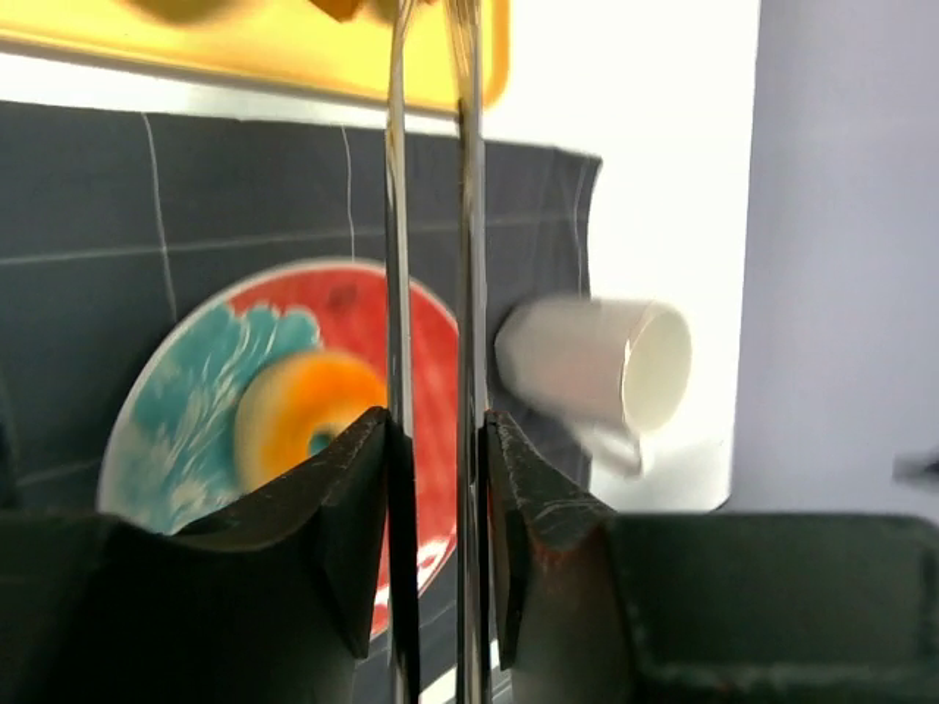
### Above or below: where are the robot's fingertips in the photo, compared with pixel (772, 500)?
Above.

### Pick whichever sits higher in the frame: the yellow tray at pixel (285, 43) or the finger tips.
The yellow tray at pixel (285, 43).

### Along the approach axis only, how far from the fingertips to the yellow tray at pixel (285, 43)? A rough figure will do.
21 centimeters.

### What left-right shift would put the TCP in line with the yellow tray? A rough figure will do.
Left 8 centimeters.

